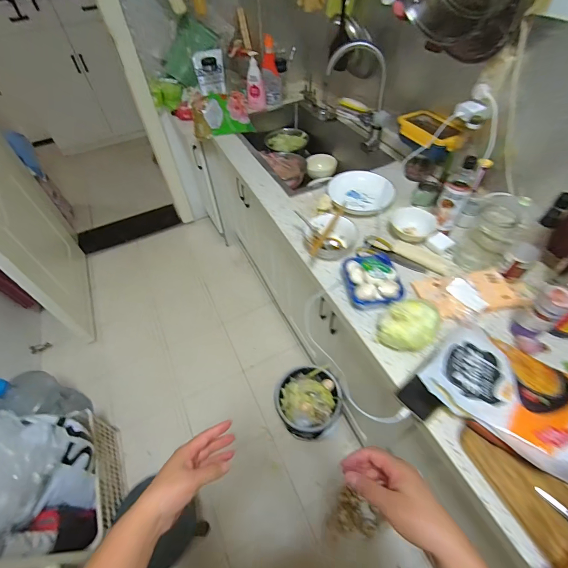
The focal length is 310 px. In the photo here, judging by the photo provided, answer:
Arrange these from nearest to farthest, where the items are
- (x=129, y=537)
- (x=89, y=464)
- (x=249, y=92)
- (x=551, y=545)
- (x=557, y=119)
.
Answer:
(x=129, y=537) → (x=551, y=545) → (x=557, y=119) → (x=89, y=464) → (x=249, y=92)

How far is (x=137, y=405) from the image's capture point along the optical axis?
143.6cm

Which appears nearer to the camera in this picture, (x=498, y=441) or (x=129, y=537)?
(x=129, y=537)

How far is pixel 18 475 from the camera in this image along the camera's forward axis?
81.1 centimetres

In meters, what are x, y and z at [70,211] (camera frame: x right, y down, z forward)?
(-1.554, -0.528, 2.229)

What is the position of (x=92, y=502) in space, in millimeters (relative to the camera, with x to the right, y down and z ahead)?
(-610, 694, 982)

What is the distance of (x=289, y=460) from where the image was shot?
126.2 centimetres

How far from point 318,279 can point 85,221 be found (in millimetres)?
2081

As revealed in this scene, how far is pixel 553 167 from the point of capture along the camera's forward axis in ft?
2.51

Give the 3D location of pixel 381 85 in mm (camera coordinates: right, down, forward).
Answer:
(330, -670, 1038)

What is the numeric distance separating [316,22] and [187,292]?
1499mm

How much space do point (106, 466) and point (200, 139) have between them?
55.74 inches

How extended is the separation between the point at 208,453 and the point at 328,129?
1.50m

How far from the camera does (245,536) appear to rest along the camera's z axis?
3.727ft

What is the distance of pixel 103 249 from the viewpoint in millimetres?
2022

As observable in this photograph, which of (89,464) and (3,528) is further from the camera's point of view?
(89,464)

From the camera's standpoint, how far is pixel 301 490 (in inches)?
47.30

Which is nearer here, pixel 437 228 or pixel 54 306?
pixel 437 228

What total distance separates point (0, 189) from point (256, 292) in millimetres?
1258

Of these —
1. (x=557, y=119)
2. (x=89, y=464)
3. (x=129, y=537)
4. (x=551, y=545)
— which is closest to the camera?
(x=129, y=537)

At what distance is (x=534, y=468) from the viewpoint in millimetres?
523

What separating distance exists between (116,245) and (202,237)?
22.88 inches

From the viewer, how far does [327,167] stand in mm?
1429
